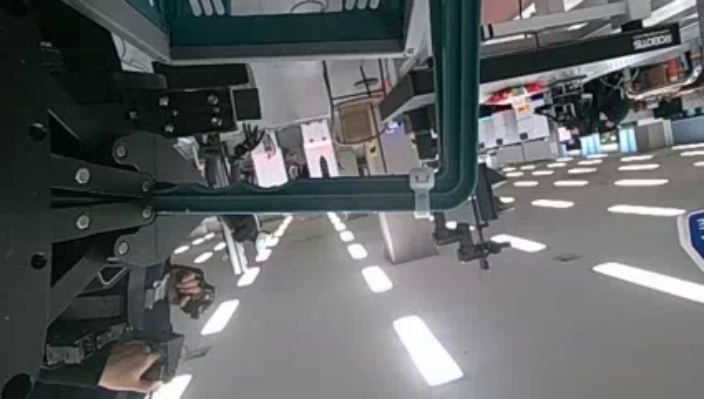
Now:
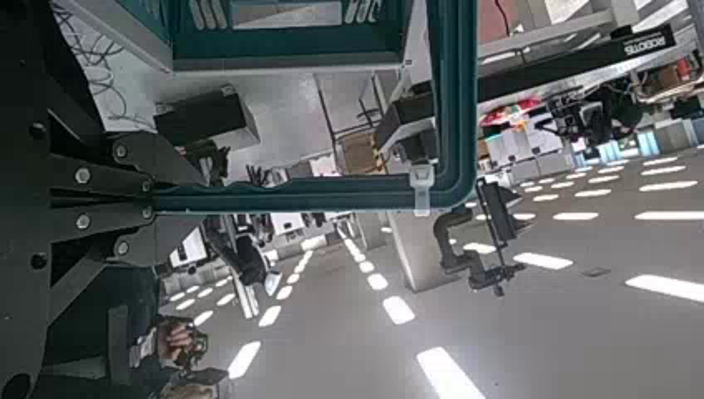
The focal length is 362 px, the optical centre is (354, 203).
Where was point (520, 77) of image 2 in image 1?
[529, 61]
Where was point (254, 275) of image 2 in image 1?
[247, 233]
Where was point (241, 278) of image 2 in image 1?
[233, 234]
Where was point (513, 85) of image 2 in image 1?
[522, 68]
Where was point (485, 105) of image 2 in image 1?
[494, 85]
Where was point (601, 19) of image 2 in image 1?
[615, 10]
